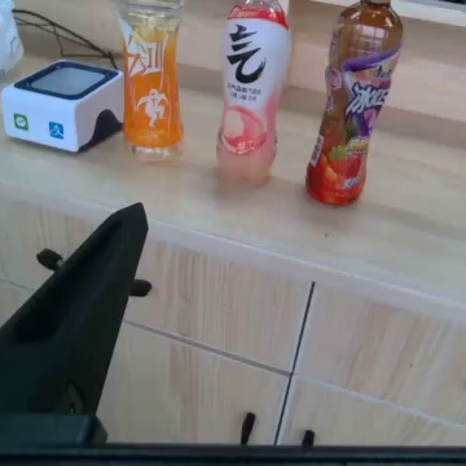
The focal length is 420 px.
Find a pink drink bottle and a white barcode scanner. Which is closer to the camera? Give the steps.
Pink drink bottle: at (255, 84), depth ≈ 39.0 cm
White barcode scanner: at (61, 105), depth ≈ 45.3 cm
Depths: 39.0 < 45.3
Closer to the camera: pink drink bottle
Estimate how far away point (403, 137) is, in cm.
62.3
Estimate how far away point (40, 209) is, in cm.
41.0
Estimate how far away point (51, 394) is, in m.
0.07
